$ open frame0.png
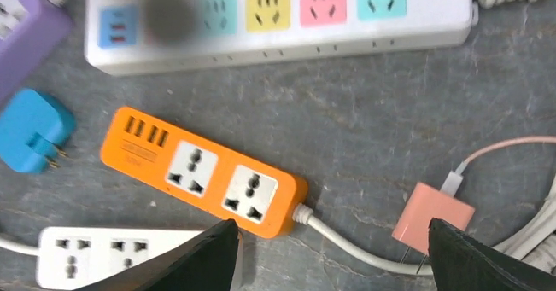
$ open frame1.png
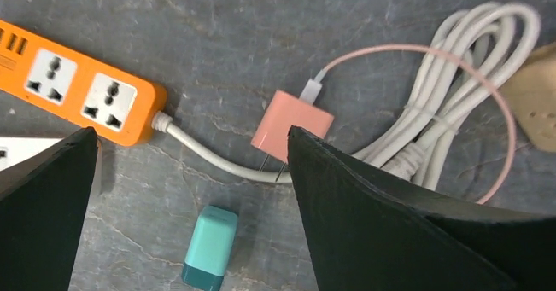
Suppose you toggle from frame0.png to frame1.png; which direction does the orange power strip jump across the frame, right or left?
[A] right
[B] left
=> [B]
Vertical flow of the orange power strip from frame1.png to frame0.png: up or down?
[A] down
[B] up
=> [A]
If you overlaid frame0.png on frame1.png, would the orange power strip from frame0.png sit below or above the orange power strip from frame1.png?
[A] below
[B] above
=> [A]
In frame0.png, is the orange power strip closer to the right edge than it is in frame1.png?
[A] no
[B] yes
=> [B]
